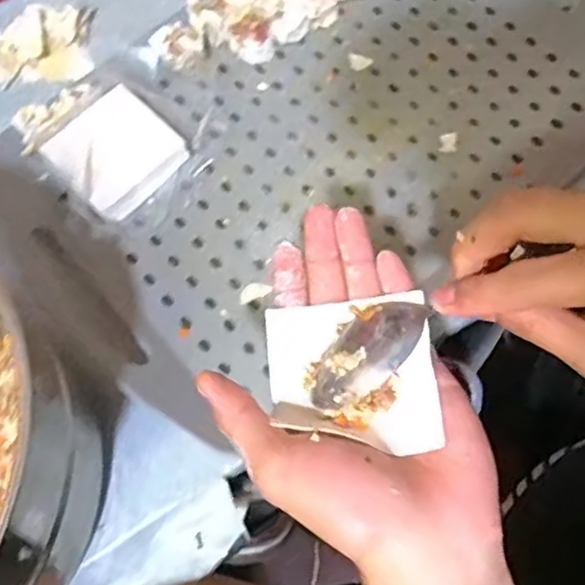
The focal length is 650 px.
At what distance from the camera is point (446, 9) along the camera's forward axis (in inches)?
19.67

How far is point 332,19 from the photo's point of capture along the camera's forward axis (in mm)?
506

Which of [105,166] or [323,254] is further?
[105,166]

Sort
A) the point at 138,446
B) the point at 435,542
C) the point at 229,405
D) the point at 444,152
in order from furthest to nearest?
the point at 444,152
the point at 138,446
the point at 229,405
the point at 435,542

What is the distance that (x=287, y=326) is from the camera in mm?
308

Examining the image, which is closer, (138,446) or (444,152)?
(138,446)

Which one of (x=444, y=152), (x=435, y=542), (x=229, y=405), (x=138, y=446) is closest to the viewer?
(x=435, y=542)

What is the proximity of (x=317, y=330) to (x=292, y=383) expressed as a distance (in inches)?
1.05

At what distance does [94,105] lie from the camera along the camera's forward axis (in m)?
0.474

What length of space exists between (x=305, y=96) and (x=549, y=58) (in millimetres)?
184

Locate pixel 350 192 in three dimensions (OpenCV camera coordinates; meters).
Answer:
(0.041, -0.071, 0.459)

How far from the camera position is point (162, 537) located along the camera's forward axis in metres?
0.401

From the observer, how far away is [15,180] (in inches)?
18.87

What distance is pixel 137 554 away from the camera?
40.2 centimetres

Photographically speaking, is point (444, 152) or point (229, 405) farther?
point (444, 152)

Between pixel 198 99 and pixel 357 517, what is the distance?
34.8 cm

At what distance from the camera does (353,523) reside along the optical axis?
24.8cm

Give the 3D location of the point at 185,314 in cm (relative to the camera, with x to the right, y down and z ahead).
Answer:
(-7.1, 1.4, 43.8)

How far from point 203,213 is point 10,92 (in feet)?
0.639

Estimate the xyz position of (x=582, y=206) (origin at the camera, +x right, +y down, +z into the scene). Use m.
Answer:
(0.115, -0.034, 0.257)

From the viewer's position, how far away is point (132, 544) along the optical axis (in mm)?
399

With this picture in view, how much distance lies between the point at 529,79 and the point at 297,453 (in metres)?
0.353

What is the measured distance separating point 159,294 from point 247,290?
0.061m
